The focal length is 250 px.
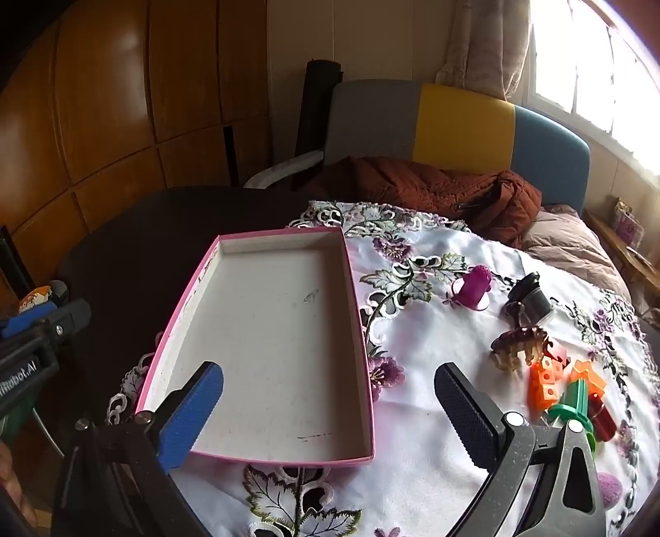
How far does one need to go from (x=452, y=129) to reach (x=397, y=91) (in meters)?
0.266

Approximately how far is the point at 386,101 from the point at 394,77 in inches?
10.99

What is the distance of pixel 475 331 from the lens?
25.2cm

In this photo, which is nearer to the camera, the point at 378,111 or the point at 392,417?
the point at 392,417

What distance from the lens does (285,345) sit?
0.790 ft

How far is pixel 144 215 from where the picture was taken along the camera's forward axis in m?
0.546

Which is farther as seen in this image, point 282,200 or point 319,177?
point 319,177

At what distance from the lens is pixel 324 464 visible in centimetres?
13.2

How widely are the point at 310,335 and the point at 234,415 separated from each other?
0.108 meters

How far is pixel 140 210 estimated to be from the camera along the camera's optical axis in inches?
22.64

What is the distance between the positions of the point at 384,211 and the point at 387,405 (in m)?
0.343

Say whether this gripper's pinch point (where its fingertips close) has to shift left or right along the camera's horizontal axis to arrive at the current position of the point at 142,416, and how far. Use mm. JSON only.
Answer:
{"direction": "left", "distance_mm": 63}

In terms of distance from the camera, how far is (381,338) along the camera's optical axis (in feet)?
0.831

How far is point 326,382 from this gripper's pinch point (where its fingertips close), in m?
0.091

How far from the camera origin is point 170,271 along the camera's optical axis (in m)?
0.342

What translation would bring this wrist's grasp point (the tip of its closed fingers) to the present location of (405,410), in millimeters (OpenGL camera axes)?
(63, -65, -60)

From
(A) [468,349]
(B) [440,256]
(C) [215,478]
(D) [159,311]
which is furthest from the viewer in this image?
(B) [440,256]

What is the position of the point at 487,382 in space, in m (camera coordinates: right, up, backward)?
(0.157, -0.092, -0.203)

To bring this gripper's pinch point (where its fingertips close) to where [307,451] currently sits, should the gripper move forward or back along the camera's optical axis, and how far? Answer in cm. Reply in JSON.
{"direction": "forward", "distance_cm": 3.3}

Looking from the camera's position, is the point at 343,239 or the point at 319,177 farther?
the point at 319,177

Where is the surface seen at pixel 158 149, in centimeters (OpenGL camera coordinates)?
(-67.7, 55.4, -72.7)

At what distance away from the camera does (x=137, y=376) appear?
0.202 meters

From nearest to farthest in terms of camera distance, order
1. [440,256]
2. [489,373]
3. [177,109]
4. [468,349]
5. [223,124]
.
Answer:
[489,373] → [468,349] → [440,256] → [177,109] → [223,124]

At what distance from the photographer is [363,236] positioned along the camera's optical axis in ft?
1.286

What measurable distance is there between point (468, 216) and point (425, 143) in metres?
0.396

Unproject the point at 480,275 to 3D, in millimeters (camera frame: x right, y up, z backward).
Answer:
(183, 17, -267)

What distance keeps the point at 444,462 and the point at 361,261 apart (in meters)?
0.262
